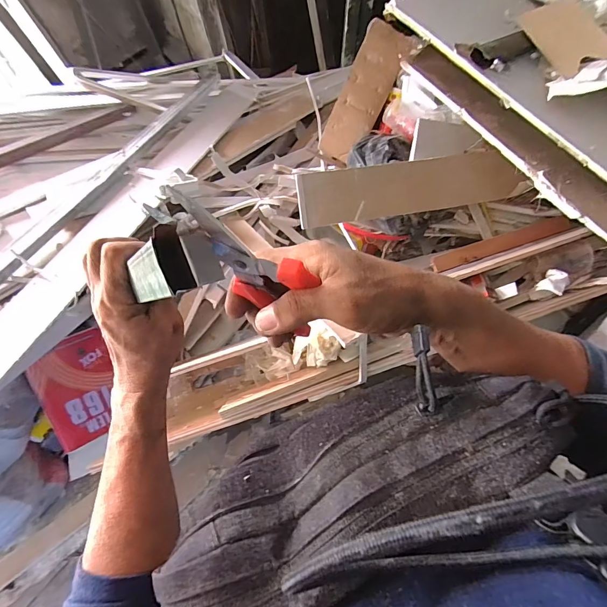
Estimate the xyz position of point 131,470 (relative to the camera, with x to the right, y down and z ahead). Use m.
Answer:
(-0.145, 0.141, 0.307)

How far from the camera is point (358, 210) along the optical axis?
0.735 metres

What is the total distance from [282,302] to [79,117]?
1079 mm

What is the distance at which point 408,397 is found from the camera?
0.220m

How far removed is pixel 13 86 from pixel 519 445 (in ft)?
8.496

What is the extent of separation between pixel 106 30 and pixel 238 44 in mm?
852

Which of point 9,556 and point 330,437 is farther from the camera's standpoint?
point 9,556

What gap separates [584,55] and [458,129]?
208 millimetres

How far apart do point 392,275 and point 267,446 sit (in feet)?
0.443

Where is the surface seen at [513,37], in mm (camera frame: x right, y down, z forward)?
(355, -450, 615)

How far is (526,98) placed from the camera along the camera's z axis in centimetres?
59.6

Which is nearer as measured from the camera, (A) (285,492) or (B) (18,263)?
(A) (285,492)

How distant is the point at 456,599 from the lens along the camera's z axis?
17.4 cm

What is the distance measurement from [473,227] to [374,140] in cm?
31.9

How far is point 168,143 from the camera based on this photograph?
0.945 m

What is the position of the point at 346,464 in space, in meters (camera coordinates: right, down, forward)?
(0.024, 0.089, 0.202)

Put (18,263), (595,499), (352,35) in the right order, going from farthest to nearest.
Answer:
1. (352,35)
2. (18,263)
3. (595,499)

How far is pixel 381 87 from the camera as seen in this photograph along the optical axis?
84.3 cm

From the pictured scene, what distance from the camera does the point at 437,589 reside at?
179 mm

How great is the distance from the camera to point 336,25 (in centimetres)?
145.3

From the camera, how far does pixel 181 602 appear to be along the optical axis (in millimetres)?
163

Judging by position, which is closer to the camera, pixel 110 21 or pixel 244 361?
pixel 244 361

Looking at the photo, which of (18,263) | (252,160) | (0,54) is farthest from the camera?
(0,54)
